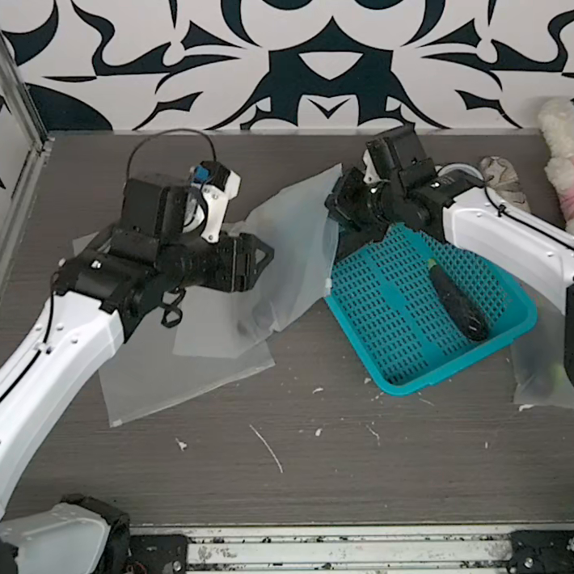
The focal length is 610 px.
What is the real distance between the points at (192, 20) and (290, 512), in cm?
78.9
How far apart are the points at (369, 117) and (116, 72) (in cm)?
49.7
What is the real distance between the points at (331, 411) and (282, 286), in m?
0.191
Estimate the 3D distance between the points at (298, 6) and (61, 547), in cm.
84.5
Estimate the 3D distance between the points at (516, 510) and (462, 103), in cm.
72.9
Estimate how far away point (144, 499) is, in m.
0.817
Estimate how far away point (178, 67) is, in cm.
114.5
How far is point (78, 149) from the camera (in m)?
1.214
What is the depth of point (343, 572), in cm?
75.7
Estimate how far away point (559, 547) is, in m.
0.759
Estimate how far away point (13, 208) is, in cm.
116.9
